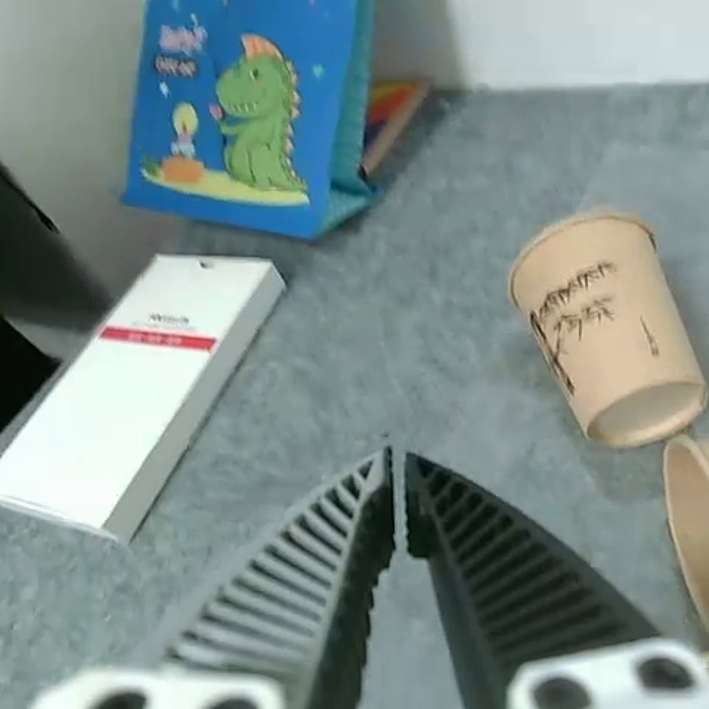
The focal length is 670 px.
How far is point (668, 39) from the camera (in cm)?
44.8
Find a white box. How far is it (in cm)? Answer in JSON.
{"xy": [124, 384], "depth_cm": 38.5}
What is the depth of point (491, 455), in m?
0.316
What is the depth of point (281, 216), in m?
0.436
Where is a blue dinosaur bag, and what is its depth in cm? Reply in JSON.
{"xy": [257, 104], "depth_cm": 44.6}
